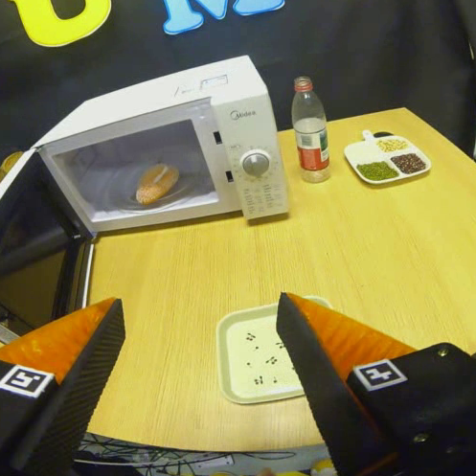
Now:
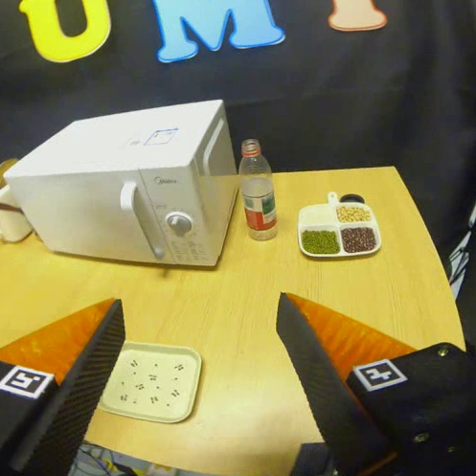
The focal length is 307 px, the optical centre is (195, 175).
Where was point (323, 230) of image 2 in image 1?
[373, 161]
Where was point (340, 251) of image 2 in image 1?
[399, 174]
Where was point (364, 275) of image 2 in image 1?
[430, 192]
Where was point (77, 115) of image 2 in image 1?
[82, 97]
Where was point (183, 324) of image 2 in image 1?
[285, 273]
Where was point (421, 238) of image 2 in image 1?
[459, 155]
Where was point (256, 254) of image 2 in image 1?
[320, 195]
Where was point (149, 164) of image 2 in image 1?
[220, 100]
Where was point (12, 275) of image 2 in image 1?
hidden
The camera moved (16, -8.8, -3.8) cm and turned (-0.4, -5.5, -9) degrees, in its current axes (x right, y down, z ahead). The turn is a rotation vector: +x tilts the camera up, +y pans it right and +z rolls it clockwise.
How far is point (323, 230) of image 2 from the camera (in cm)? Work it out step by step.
Match in image 1: (373, 161)
Lens distortion: too large to triangulate
Depth ≈ 52.8 cm
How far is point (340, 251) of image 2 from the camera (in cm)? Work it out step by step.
Match in image 1: (399, 174)
Lens distortion: too large to triangulate
Depth ≈ 46.9 cm
